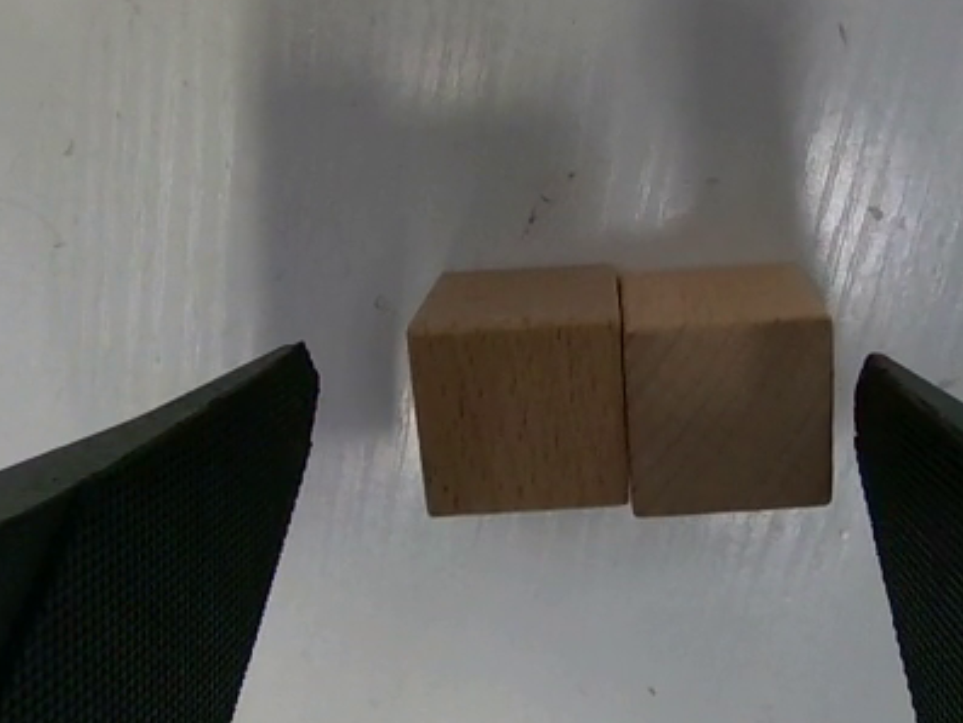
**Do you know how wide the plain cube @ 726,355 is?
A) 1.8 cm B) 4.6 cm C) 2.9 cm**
C

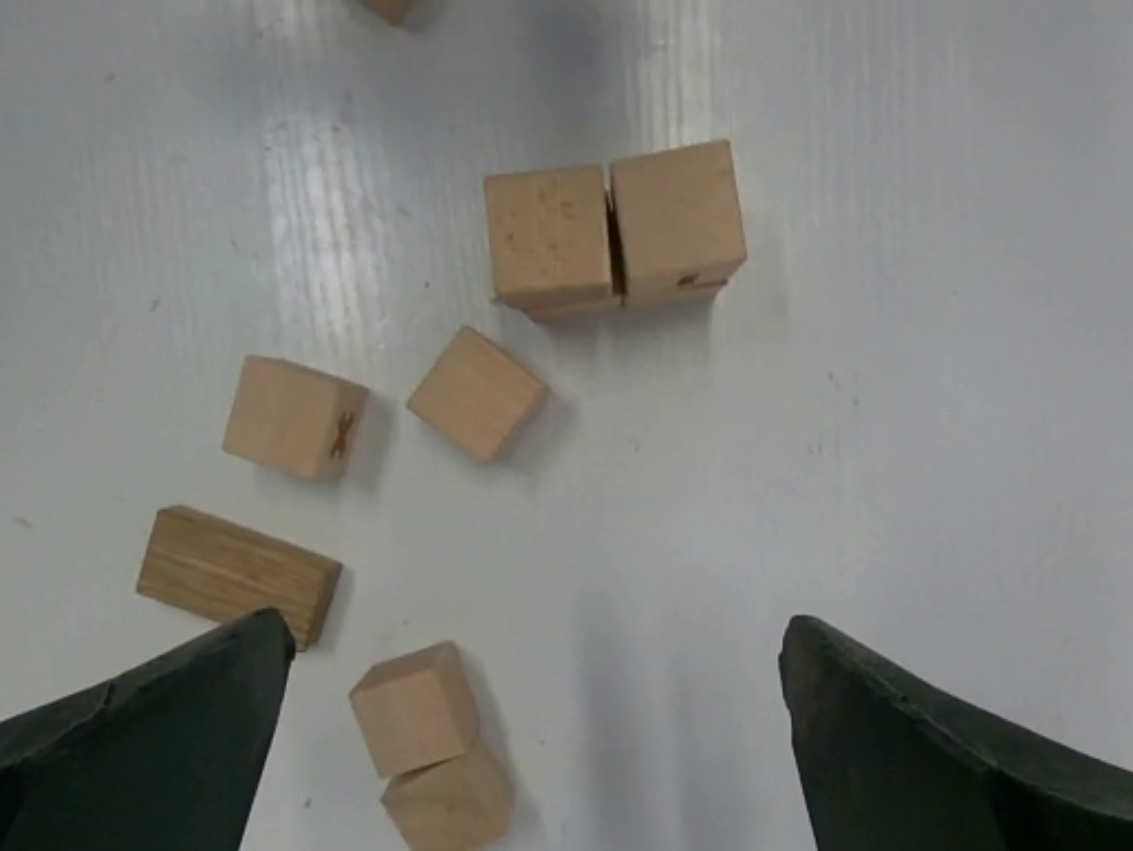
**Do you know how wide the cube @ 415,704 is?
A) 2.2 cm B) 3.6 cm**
B

